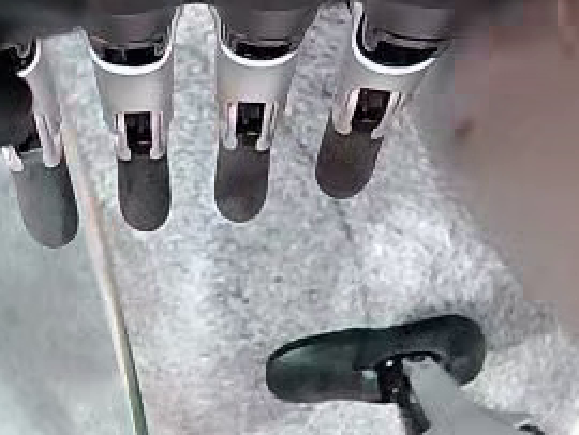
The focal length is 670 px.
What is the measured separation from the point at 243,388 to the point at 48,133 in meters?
0.579

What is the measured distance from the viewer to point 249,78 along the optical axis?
0.126 meters

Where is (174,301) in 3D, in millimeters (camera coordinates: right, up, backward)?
(-107, -77, -643)

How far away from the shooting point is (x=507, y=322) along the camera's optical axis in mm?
655

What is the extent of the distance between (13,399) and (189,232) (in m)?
0.273

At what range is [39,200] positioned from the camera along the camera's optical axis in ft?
0.456

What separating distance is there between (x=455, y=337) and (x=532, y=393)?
0.126 meters

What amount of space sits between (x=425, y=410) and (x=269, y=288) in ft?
0.624

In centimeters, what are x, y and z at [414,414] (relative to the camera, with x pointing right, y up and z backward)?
(9.7, -14.9, -52.1)

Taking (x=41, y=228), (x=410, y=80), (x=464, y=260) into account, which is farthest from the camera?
(x=464, y=260)

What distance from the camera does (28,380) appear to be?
67.3cm

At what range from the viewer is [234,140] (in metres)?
0.145

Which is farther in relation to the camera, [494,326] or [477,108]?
[494,326]

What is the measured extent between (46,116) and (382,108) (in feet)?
0.192

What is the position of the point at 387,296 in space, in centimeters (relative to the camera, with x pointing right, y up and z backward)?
(8.9, -7.4, -64.4)

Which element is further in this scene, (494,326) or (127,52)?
(494,326)

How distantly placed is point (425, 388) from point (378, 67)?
48.1 cm

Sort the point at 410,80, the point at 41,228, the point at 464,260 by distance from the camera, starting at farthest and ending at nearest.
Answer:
the point at 464,260 > the point at 41,228 > the point at 410,80

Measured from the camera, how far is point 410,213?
2.042 feet

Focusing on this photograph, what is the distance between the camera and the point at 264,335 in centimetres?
65.7

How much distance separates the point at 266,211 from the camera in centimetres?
61.8

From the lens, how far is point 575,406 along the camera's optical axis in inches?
27.24
